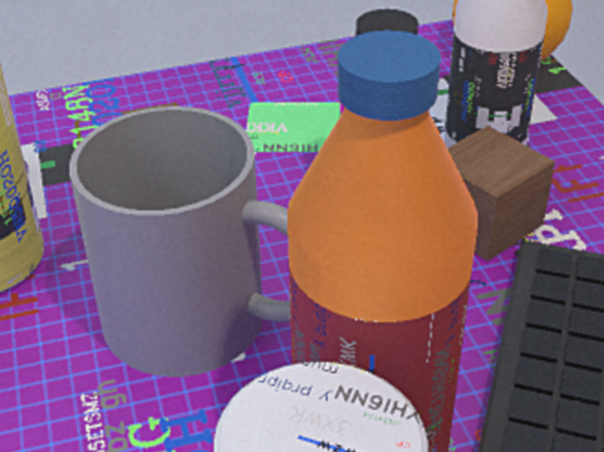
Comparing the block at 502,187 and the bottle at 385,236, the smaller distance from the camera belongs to the bottle.
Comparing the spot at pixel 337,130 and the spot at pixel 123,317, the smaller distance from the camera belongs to the spot at pixel 337,130.
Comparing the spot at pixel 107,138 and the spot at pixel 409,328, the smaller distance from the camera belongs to the spot at pixel 409,328.
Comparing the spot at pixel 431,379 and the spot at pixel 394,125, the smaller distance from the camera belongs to the spot at pixel 394,125.
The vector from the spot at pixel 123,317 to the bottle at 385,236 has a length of 17.6 centimetres.
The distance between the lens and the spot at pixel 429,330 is 31.7 centimetres.
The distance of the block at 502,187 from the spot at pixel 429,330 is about 18.1 centimetres.
